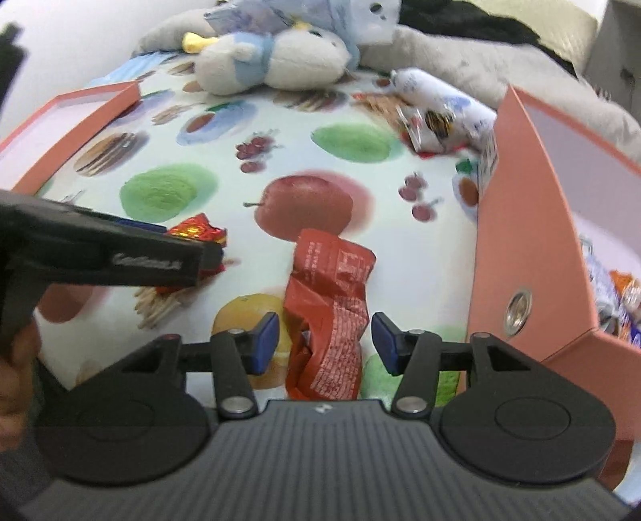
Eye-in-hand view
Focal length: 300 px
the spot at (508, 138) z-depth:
217 millimeters.
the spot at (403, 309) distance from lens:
204 millimeters.
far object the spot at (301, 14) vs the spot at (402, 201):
The spot at (301, 14).
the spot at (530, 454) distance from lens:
35 millimeters.
